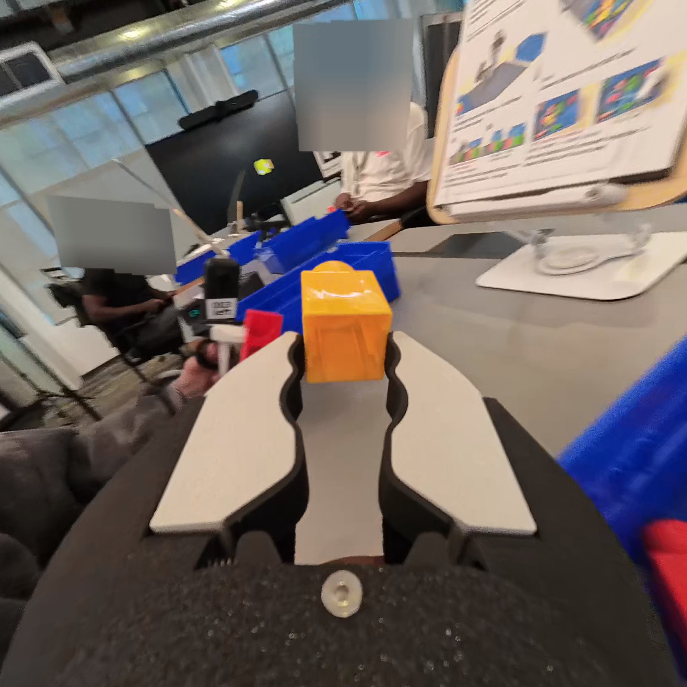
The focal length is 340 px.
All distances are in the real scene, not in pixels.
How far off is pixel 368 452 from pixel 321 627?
308 mm

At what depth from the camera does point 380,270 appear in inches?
23.86

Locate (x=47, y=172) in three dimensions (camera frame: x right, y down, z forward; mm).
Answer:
(-3538, -2025, 4175)

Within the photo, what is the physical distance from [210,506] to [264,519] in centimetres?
1.1

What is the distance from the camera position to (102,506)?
64 mm

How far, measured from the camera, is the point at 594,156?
329mm

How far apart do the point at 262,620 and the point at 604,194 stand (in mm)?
404

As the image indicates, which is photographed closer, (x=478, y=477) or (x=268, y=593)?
(x=268, y=593)

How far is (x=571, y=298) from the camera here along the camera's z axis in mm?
418

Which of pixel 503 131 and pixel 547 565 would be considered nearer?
pixel 547 565

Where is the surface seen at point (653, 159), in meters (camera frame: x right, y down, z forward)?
(0.261, -0.154, 0.289)

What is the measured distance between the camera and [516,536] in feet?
0.193

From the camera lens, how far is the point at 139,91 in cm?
435.3

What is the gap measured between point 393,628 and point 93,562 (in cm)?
5.0

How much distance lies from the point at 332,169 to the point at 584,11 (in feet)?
6.189

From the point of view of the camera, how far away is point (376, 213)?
1.463m

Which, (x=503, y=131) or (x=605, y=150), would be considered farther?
(x=503, y=131)

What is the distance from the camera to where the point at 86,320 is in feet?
7.385

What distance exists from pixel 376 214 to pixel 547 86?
113.6 centimetres

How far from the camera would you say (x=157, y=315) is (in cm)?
231.4

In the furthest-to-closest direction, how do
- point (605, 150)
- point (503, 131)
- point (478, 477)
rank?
point (503, 131) > point (605, 150) > point (478, 477)

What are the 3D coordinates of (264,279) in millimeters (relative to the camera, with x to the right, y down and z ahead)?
(-288, -228, 1245)

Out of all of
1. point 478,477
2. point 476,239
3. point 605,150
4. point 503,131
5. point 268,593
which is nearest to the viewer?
point 268,593
